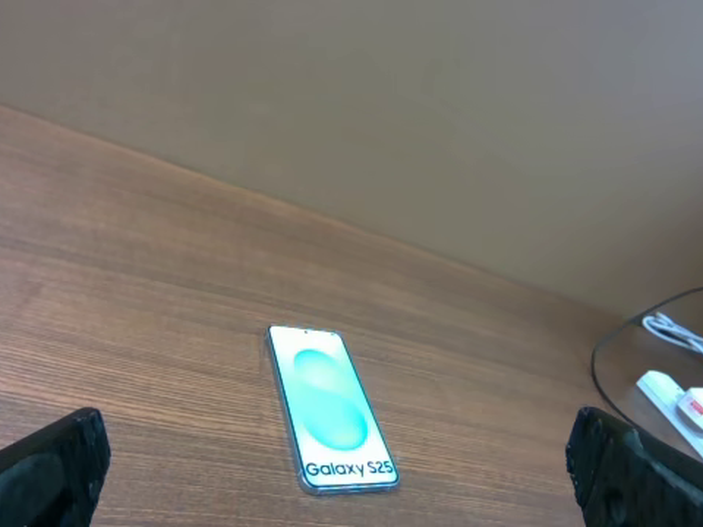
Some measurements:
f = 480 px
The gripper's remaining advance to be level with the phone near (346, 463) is 15.1 cm.
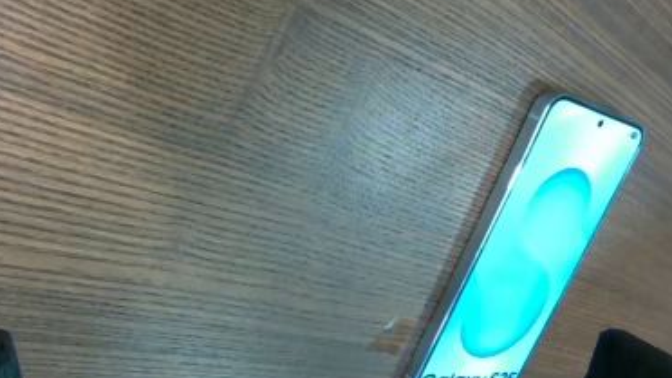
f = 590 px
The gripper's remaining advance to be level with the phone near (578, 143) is 14.6 cm.
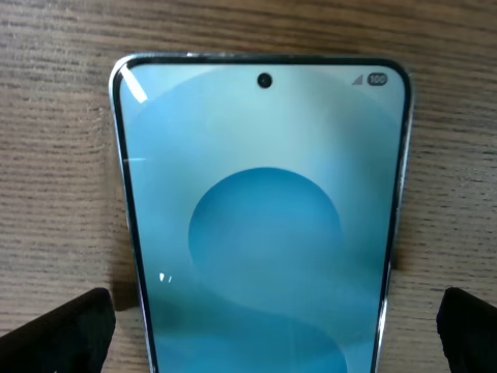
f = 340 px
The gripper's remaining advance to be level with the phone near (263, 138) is 1.0 cm.
